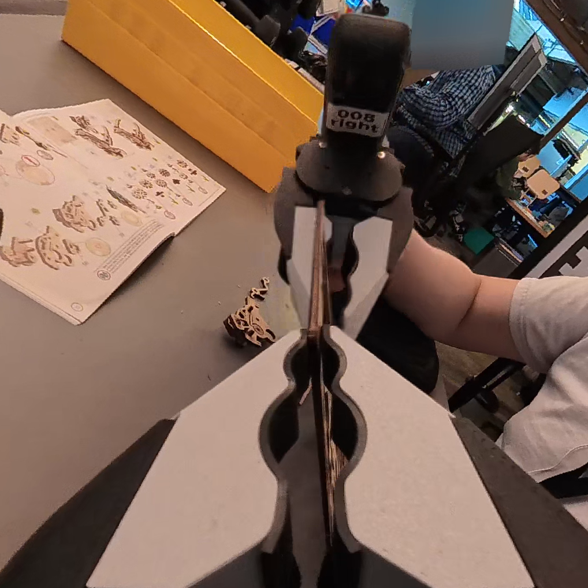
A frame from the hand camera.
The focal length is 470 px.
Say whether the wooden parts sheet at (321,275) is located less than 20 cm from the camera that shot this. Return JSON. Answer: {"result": true}
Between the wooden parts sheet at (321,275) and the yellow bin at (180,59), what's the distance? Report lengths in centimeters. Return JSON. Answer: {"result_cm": 46.7}
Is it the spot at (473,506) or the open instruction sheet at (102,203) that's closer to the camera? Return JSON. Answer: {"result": "spot at (473,506)"}
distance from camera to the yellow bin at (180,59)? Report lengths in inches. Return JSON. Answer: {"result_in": 21.7}
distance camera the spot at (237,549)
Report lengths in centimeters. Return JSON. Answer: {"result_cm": 6.5}
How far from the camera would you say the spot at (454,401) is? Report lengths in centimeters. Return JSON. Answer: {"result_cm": 97.4}
